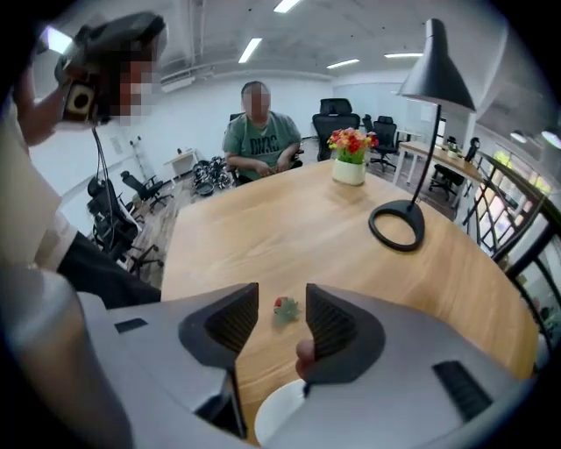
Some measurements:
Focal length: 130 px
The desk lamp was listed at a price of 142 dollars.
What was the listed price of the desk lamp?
The listed price of the desk lamp was 142 dollars.
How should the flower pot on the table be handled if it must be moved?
It should be held by the sides of the pot and kept upright so that the flowers are not crushed.
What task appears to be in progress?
Picking up a small red and green object
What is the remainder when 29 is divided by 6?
The remainder is 5
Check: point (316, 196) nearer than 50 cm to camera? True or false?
true
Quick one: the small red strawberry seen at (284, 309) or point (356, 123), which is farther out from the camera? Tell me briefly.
Point (356, 123), I'd say.
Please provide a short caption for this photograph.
Gripper over a wooden table in an office
